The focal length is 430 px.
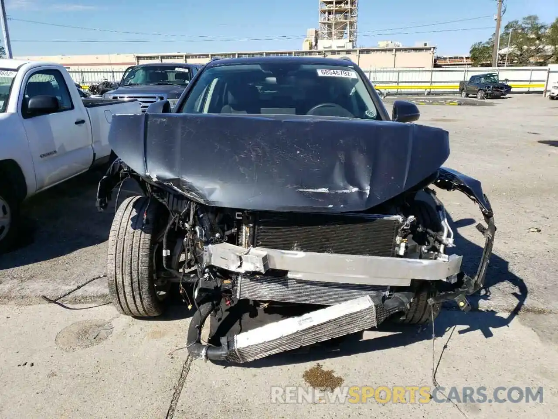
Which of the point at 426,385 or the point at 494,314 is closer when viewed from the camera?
the point at 426,385

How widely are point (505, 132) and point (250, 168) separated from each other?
13.7 m

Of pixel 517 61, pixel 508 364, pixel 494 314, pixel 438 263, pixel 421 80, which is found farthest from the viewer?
pixel 517 61

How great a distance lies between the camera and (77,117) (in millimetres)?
5699

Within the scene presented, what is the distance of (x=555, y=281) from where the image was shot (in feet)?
12.9

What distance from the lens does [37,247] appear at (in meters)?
4.62

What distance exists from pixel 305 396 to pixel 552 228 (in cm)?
431

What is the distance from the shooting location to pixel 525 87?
35.0 metres

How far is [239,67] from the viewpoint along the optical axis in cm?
404

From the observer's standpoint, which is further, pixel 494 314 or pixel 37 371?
pixel 494 314

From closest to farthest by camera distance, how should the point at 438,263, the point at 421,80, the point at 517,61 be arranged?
the point at 438,263 → the point at 421,80 → the point at 517,61

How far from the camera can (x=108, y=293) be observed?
3.70 meters

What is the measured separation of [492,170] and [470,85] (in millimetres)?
26207

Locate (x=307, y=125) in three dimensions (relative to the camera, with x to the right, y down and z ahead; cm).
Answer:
(17, -51, 256)

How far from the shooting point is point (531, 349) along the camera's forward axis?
9.78 ft

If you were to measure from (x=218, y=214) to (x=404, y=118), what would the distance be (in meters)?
1.88

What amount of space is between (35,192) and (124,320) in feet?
8.01

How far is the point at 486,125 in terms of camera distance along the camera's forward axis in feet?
50.7

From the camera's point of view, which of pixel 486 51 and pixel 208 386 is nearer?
pixel 208 386

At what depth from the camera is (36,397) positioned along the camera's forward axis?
2.50 meters

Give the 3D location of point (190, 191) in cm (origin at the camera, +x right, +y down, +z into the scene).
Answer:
(-49, -10, 234)

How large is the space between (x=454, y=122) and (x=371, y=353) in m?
15.4

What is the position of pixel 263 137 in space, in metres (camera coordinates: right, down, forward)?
(-0.09, -0.42, 2.48)
